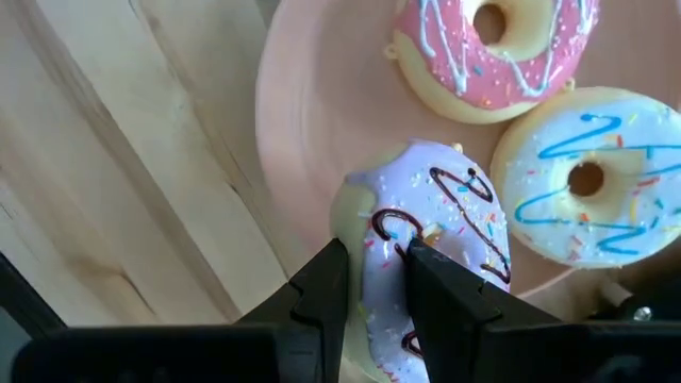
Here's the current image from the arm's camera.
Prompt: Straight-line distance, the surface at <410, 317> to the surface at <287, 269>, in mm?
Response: Roughly 119 millimetres in a straight line.

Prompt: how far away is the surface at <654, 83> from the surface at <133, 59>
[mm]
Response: That's roughly 269 millimetres.

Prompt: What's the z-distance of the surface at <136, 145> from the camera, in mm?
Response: It's roughly 176 millimetres from the lens.

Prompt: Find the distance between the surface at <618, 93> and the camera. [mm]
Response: The depth is 147 millimetres.

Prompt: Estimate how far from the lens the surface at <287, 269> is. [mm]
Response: Its depth is about 203 millimetres.

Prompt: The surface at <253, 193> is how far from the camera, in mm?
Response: Its depth is about 188 millimetres.

